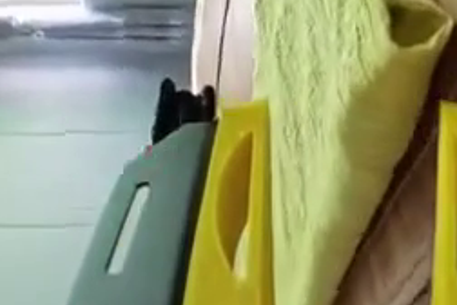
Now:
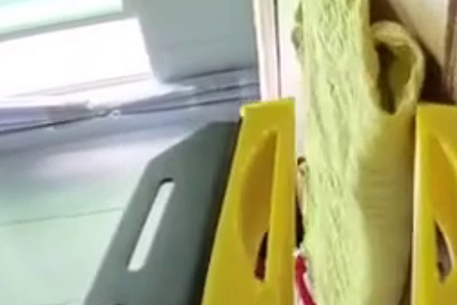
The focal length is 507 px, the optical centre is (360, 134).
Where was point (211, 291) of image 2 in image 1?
moved
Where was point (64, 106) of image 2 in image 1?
out of view
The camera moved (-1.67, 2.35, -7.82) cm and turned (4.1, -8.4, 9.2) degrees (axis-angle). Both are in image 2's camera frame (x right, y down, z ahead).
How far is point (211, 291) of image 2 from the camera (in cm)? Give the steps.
In image 1: it moved, so can't triangulate
Depth by eye ≈ 7.6 cm
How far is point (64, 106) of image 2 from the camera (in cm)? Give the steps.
In image 1: out of view, so can't triangulate
Depth by eye ≈ 340.2 cm
